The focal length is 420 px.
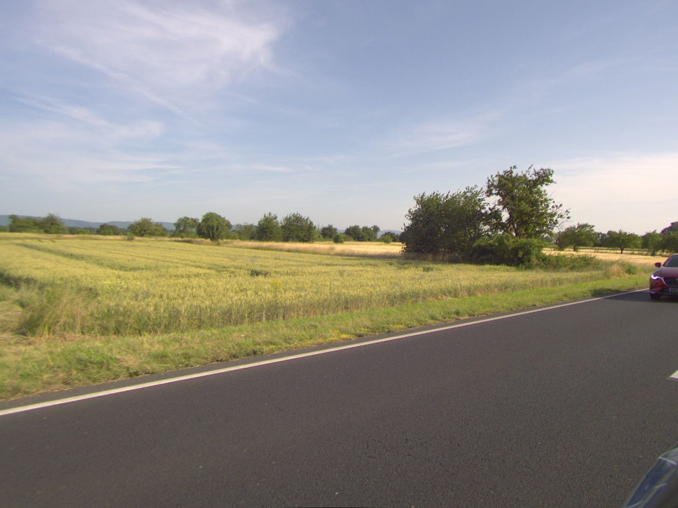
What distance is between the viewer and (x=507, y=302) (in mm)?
11750

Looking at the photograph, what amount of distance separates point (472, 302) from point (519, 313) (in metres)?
1.86

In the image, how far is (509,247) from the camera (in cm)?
3808

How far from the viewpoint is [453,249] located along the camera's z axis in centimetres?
4136

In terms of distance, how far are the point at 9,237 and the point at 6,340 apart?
6989 centimetres

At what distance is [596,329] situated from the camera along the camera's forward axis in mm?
8128

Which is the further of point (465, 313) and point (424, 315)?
point (465, 313)

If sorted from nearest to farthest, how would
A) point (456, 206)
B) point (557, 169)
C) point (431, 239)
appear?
point (557, 169), point (456, 206), point (431, 239)

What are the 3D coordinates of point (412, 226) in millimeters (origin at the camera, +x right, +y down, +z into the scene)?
(8515, -3109, 48776)

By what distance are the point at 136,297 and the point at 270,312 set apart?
346 cm

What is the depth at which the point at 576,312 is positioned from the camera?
407 inches

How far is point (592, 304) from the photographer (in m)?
11.9

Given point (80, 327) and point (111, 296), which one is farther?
point (111, 296)

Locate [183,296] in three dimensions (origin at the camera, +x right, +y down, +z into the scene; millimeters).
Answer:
(-4179, 1087, 11281)

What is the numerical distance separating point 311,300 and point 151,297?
13.8ft

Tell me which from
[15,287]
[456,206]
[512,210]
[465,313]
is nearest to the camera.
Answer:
[465,313]

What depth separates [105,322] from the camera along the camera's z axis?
855 cm

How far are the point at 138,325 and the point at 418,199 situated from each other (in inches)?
1595

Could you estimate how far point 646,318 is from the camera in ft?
30.8

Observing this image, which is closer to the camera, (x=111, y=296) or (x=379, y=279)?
(x=111, y=296)

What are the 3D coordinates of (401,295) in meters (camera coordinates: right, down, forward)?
(2.14, 1.38, 14.50)

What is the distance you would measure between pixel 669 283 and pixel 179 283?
15.5 meters

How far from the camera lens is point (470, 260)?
38304 millimetres
